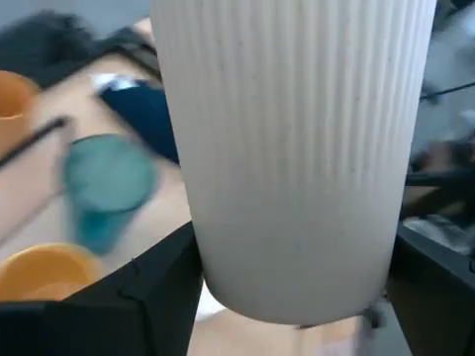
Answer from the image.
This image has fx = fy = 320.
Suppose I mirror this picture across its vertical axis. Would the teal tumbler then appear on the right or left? Right.
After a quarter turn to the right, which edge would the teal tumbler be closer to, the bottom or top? Top.
